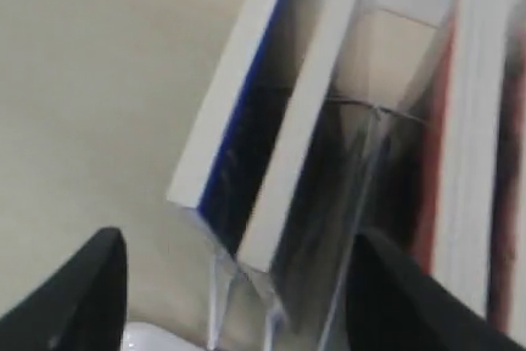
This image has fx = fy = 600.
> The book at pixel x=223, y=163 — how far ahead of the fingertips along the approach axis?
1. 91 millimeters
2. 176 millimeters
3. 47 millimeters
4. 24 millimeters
1
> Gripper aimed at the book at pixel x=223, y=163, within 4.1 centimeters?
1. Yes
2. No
1
